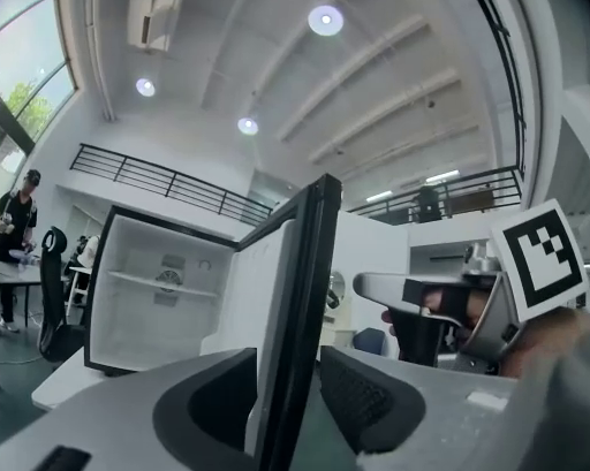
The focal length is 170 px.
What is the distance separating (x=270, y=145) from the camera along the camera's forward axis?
20.117ft

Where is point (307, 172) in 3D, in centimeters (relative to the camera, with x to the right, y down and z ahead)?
(48.7, -257.8, 695.9)

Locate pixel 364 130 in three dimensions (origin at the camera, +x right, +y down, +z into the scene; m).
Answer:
(2.211, -3.419, 5.087)

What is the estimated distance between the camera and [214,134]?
505.3 cm

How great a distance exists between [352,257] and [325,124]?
483.6cm

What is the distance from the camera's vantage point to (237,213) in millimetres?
5261

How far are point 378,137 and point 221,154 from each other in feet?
16.587

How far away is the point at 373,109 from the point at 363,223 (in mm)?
4237

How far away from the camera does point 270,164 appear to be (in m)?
6.114

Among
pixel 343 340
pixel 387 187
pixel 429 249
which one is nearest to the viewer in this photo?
pixel 343 340

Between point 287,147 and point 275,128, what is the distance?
0.952m

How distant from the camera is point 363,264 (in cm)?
232.4

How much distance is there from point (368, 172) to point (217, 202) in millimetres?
5624

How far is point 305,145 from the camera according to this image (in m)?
6.243

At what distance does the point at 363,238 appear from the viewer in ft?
8.059

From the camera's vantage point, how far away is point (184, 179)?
14.579 feet

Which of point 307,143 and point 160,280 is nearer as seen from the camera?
point 160,280

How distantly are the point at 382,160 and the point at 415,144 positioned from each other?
51.55 inches

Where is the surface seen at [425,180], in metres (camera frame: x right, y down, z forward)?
(4.850, -2.198, 5.620)

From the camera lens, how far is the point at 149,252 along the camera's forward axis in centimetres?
52.2

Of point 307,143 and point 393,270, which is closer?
point 393,270

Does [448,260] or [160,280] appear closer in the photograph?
[160,280]

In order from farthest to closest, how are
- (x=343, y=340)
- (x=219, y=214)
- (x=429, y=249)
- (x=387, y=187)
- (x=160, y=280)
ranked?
(x=387, y=187)
(x=219, y=214)
(x=429, y=249)
(x=343, y=340)
(x=160, y=280)
